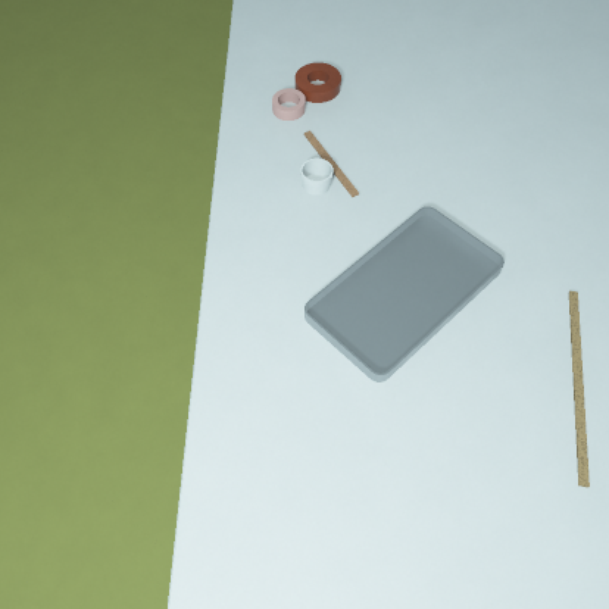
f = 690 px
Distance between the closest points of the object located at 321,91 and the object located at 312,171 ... 13.9cm
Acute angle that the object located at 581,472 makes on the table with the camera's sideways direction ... 80 degrees
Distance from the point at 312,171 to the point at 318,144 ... 5.4cm
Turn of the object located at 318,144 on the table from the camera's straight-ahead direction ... 30 degrees
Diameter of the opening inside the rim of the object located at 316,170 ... 3.8cm
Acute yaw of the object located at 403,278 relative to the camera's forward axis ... 45 degrees
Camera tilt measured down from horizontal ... 58 degrees
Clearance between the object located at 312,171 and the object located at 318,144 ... 1.1cm
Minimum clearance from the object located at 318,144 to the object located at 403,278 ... 7.9cm
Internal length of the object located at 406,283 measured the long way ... 22.1cm
